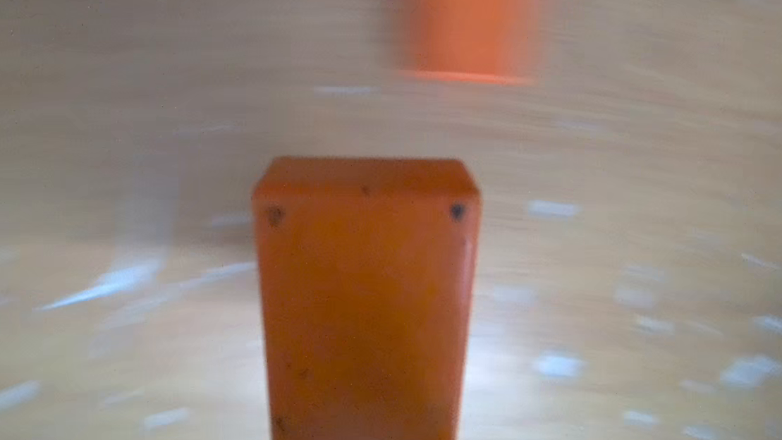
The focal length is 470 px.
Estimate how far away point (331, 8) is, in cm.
12.8
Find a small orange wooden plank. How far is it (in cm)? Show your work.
Location: (395, 314)
Opposite edges: (269, 398), (460, 398)
Span in pixels = 460 - 269 = 191 px
Real span ~ 2.7 cm
Depth = focal length * real span / span in pixels = 470 * 2.7 / 191 = 6.6 cm
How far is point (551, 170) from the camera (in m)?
0.15
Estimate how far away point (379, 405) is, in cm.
6.7
